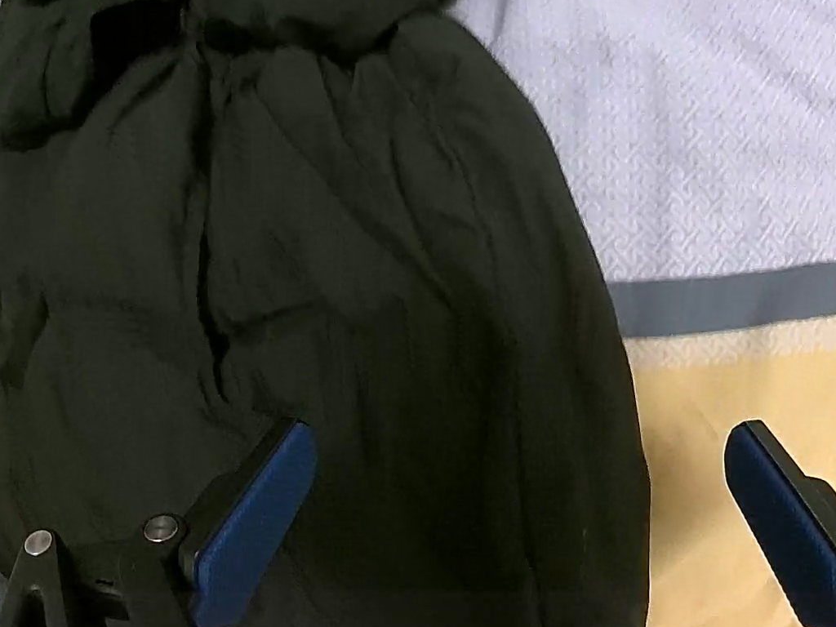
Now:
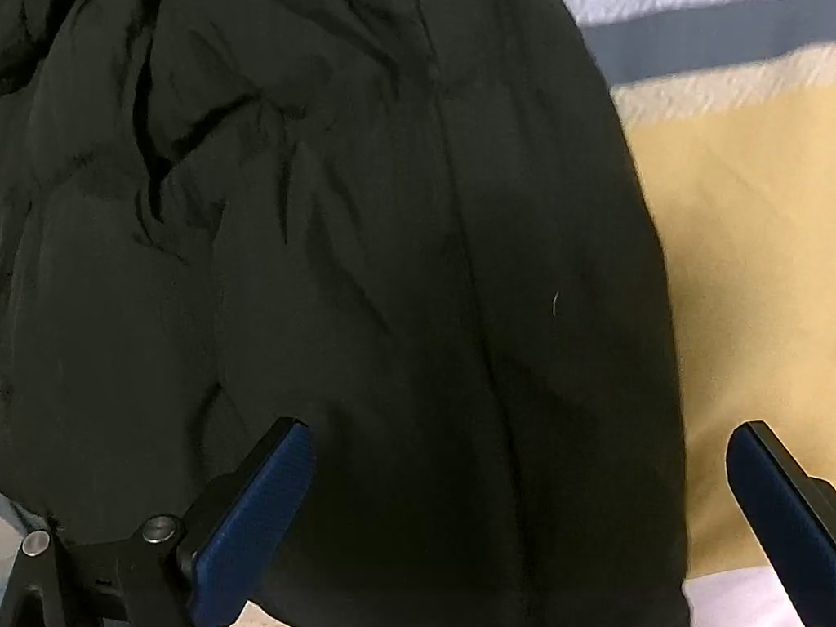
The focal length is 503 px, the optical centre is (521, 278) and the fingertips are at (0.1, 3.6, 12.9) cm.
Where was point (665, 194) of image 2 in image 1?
[652, 429]
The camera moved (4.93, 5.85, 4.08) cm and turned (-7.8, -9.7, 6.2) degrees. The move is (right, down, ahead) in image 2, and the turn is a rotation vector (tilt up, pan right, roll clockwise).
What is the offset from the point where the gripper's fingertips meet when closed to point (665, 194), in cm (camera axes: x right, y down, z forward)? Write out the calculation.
Same point in image 1: (652, 429)
Lens distortion: small
With the camera's turn undone = (652, 429) rotated by (7.8, 9.7, -6.2) degrees = (755, 344)
Shift in y = 344 - 194 = 150 px
Pixels from centre = 344 - 278 = 66 px
Depth = (focal length * move down - pixels from centre * move ahead) / shift = (503 * 5.85 - 66 * 4.08) / 150 = (2942.55 - 269.28) / 150 = 2673.27 / 150 = 17.8 cm
Right of the camera: about 5.3 cm
Down from the camera: about -3.1 cm
From the fingertips = (right, down, depth) - fingertips = (5.3, -3.1, 17.8) - (0.1, 3.6, 12.9) = (5.2, -6.7, 4.9) cm
Between the fingers? no
